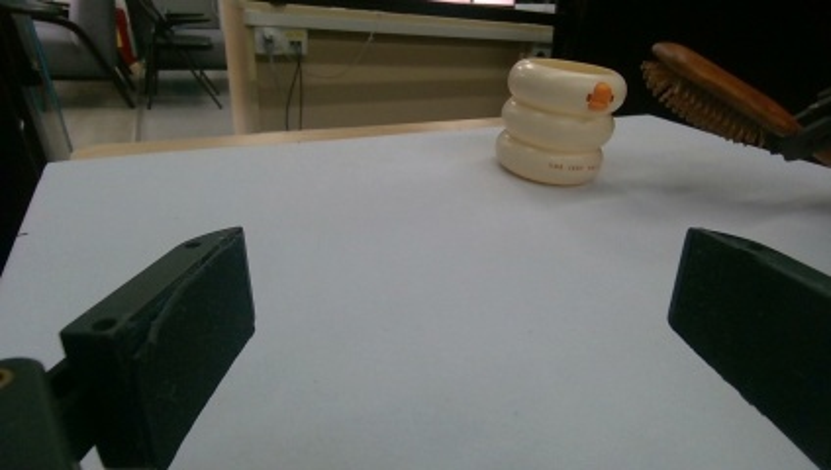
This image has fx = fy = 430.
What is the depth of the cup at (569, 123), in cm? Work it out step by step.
True size ≈ 9.8 cm
Edge pixels: (502, 112), (612, 131)
Size in pixels = √((612 − 502)² + (131 − 112)²) = 112 px
Depth = focal length × true size / size in pixels = 430 × 9.8 / 112 = 37.6 cm
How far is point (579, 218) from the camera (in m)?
0.349
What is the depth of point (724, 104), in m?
0.358
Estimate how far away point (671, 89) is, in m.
0.369
